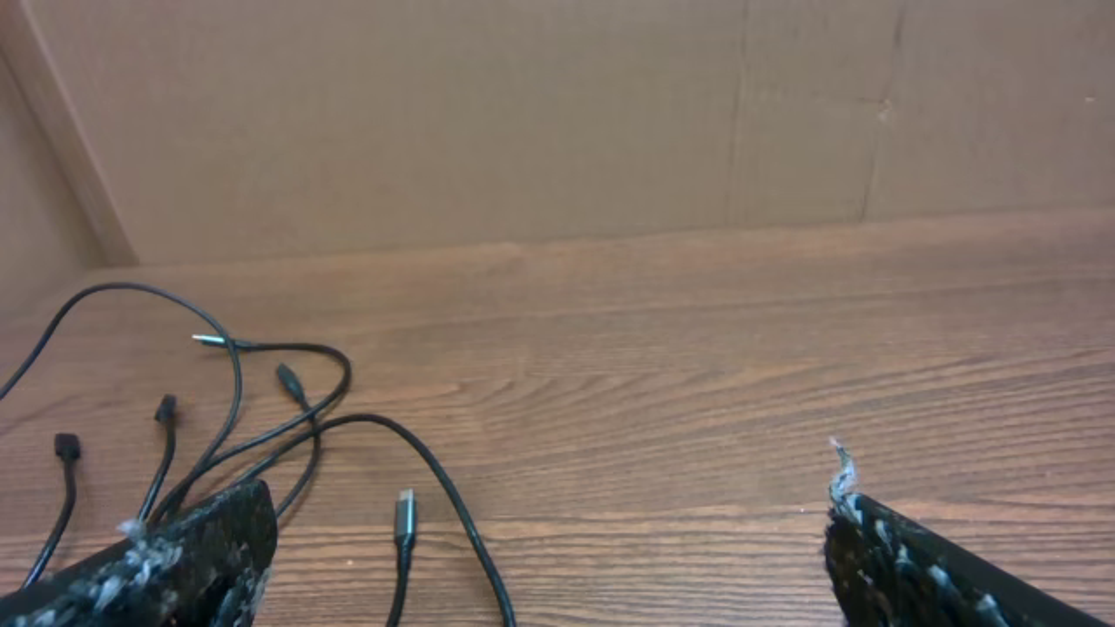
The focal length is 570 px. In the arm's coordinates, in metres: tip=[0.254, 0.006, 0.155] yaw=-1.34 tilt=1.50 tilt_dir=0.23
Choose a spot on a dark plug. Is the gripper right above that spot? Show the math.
Dark plug: pixel (67, 444)
Where the gripper would land: below the picture
Gap right in the picture ≈ -0.336 m
Gap up in the picture ≈ 0.213 m
Picture right, in the arm's axes = (cos(yaw), sin(yaw)) = (cos(-1.34), sin(-1.34)) = (0.229, -0.973)
Picture up, in the arm's axes = (-sin(yaw), cos(yaw)) = (0.973, 0.229)
Move = gap right * picture right + gap up * picture up = -0.336 * (0.229, -0.973) + 0.213 * (0.973, 0.229) = (0.130, 0.376) m
New position = tip + move = (0.254, 0.006) + (0.130, 0.376) = (0.384, 0.382) m
Length of the move = sqrt(0.130^2 + 0.376^2) = 0.398 m
Lined up (within 0.02 m)? 0.398 >= 0.02, so no
